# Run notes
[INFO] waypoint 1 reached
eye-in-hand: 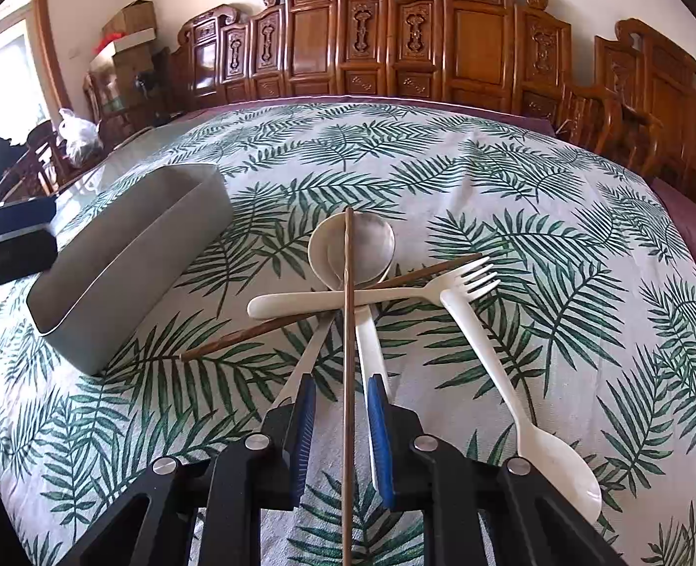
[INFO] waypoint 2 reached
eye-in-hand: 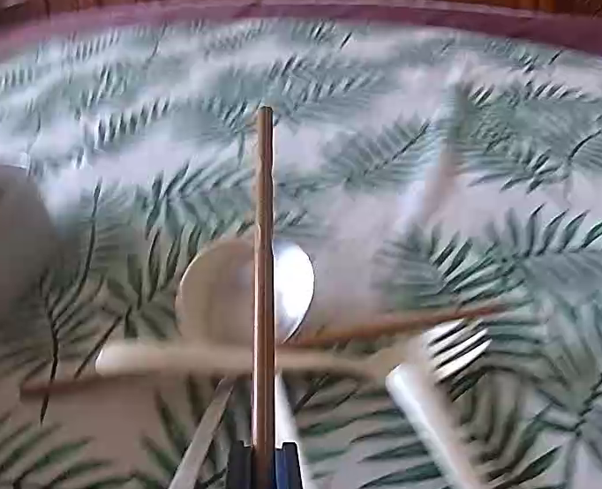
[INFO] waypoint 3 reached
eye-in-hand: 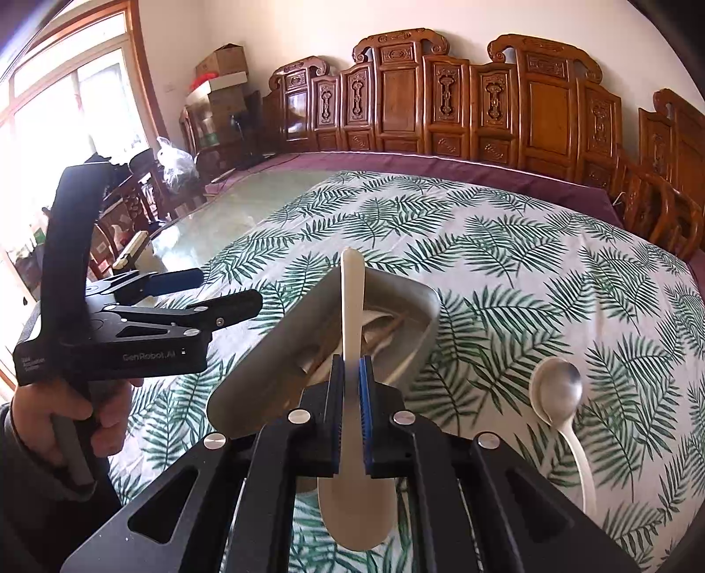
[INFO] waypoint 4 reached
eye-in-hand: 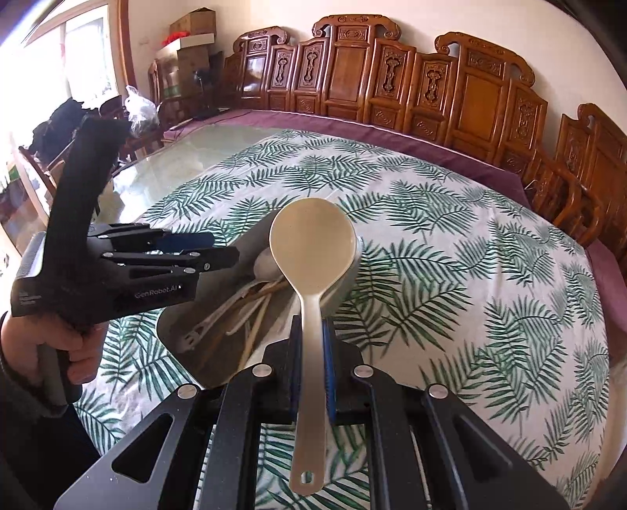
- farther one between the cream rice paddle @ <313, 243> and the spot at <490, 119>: the spot at <490, 119>
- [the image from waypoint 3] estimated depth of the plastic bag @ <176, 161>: 141.2 cm
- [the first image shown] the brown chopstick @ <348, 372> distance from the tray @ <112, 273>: 16.8 cm
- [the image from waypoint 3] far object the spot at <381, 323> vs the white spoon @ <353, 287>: the spot at <381, 323>
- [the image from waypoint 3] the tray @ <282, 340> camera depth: 24.7 cm
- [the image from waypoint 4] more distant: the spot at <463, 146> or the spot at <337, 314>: the spot at <463, 146>
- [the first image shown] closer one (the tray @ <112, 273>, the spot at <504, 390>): the spot at <504, 390>
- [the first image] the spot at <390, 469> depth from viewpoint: 6.8 cm
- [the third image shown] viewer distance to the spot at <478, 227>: 39.6 cm
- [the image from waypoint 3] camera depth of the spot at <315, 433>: 7.6 cm
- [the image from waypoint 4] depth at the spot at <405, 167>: 48.4 cm
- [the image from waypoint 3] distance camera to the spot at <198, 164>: 136.2 cm
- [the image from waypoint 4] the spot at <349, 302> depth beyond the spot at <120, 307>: 17.0 cm
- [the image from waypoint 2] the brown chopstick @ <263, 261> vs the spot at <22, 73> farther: the spot at <22, 73>
